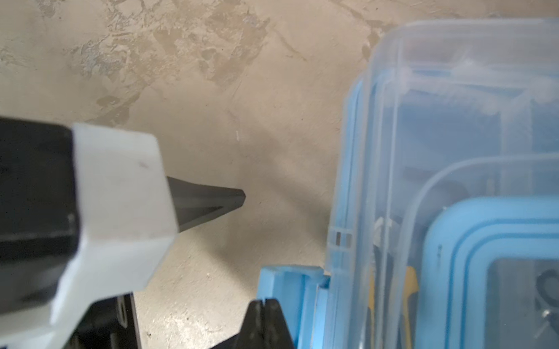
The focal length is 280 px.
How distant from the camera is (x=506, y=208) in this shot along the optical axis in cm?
9.8

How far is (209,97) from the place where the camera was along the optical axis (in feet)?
0.88

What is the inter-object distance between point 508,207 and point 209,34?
10.82 inches

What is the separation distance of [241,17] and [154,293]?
255mm

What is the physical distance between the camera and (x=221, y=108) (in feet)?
0.86

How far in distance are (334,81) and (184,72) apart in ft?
0.48

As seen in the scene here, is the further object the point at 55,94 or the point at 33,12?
the point at 33,12

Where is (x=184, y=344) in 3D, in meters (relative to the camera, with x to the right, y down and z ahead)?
(-0.076, 0.126, 0.230)

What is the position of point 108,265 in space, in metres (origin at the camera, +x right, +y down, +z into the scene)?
(-0.035, 0.018, 0.058)

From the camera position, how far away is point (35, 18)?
0.34 metres

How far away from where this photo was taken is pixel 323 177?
0.767ft

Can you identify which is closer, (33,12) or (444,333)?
(444,333)

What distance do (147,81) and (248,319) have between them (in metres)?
0.27

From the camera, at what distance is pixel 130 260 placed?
61mm

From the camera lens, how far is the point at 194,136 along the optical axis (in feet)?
0.86

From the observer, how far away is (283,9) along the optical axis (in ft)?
0.89

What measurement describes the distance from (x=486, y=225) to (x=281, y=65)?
0.21 metres

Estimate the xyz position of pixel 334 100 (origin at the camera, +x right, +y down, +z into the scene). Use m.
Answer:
(0.047, -0.060, 0.244)

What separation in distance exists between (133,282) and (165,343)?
0.661 feet

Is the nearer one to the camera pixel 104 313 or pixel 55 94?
pixel 104 313

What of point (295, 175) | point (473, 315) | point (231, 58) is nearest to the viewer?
point (473, 315)

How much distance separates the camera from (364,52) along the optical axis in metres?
0.25

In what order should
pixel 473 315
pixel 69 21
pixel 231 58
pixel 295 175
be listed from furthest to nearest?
pixel 69 21
pixel 231 58
pixel 295 175
pixel 473 315
